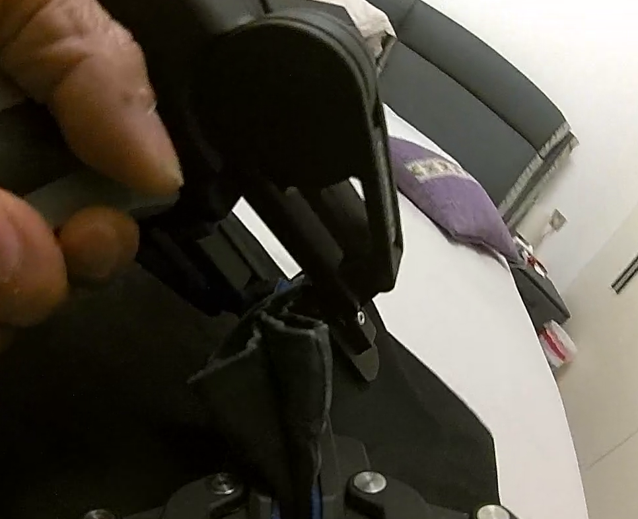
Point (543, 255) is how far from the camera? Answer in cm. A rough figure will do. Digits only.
242
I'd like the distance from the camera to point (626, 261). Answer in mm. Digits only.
1964
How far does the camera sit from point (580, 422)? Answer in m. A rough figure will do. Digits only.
1.57
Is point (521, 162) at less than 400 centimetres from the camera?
Yes
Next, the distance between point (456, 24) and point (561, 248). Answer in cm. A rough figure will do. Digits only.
154
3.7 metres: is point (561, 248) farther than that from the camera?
No
